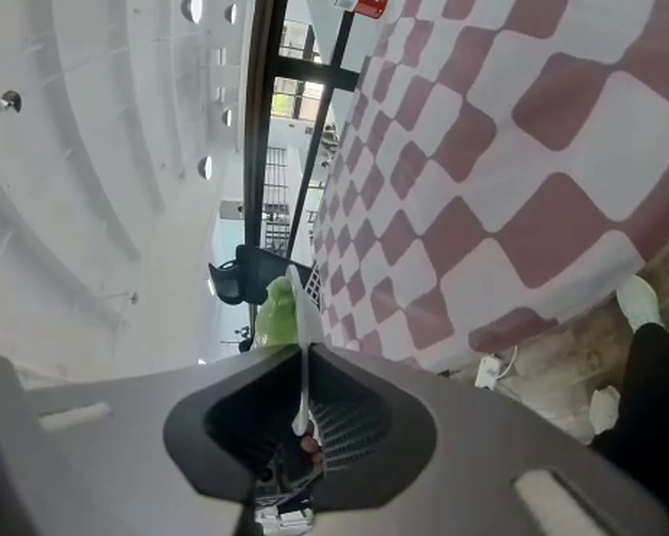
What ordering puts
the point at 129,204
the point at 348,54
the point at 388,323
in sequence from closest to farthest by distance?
1. the point at 388,323
2. the point at 348,54
3. the point at 129,204

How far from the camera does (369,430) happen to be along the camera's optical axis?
7.2 cm

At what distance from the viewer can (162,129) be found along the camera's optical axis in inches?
132.91

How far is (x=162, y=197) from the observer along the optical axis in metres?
3.92

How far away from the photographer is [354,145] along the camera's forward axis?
53.5 centimetres

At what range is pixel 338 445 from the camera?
8.9 cm

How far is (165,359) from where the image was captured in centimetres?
343.6

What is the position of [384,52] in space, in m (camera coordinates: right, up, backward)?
(0.125, 0.467, -0.350)

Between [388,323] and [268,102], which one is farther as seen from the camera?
[268,102]

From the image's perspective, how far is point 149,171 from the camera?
3.42 m

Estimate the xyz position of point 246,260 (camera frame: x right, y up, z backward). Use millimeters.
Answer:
(-415, 33, -988)

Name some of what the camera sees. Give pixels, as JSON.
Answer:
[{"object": "green stem", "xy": [280, 312]}]

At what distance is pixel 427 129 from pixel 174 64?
19.517 ft

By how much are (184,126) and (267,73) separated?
5679mm

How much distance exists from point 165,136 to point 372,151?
5.63 metres

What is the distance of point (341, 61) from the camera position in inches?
19.78

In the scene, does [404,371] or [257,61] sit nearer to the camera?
[404,371]

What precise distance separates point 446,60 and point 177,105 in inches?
237.00
